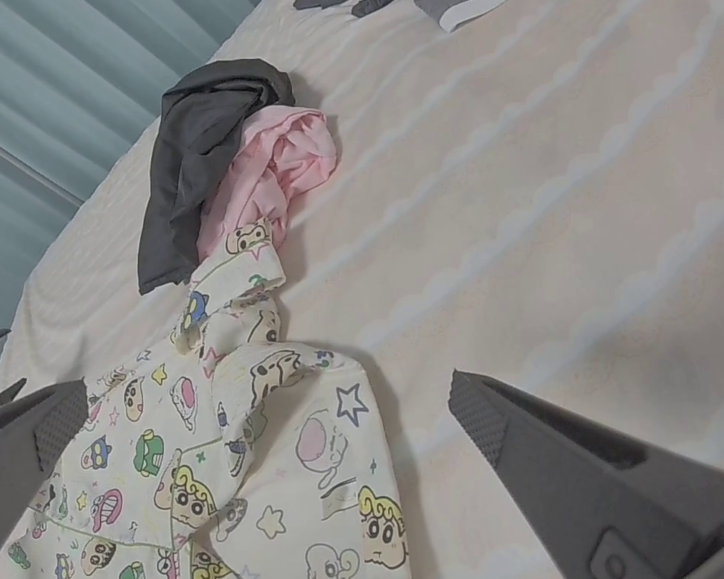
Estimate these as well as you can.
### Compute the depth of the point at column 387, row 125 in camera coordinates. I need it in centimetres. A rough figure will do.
about 35cm

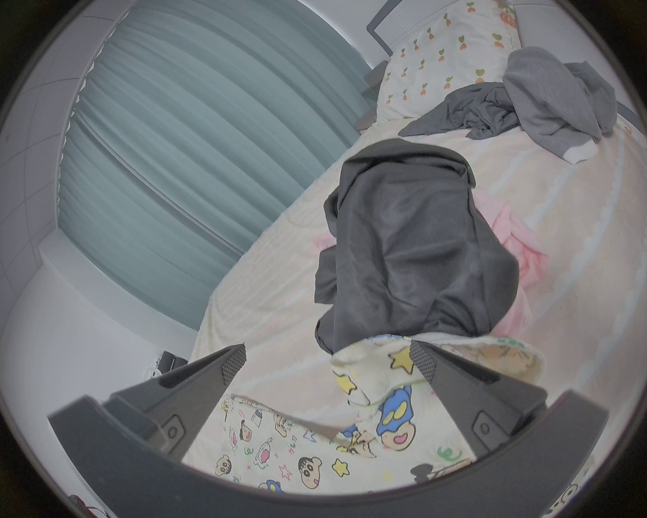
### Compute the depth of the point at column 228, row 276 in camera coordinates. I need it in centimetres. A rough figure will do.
about 112cm

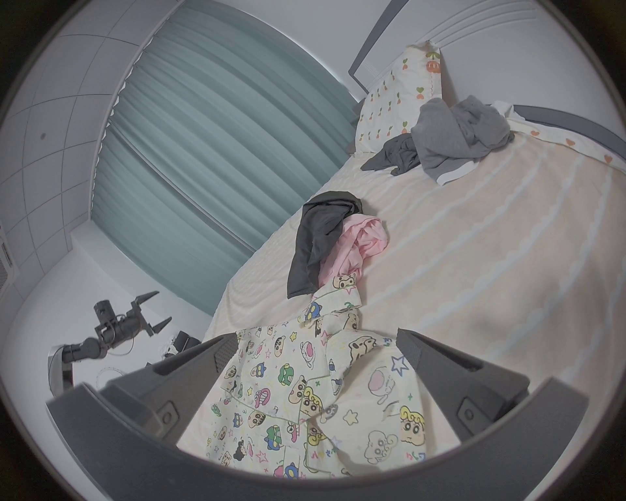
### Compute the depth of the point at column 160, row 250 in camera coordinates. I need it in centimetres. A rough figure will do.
about 173cm

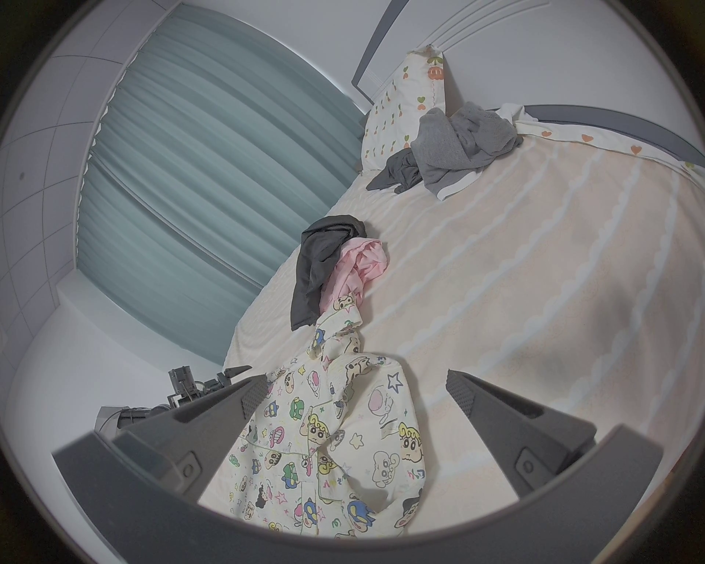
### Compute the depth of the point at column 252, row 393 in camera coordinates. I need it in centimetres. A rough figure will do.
about 8cm

